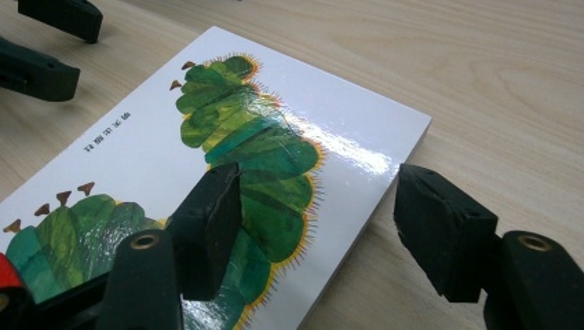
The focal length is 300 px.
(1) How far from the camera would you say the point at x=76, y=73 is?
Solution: 155 millimetres
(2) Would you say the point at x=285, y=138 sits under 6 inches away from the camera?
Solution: yes
